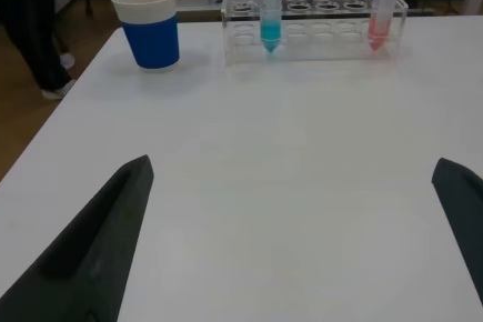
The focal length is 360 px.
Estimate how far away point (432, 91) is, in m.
0.436
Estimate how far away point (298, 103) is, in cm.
42.0
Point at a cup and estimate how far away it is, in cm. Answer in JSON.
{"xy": [151, 49], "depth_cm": 45.9}
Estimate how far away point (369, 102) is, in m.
0.419
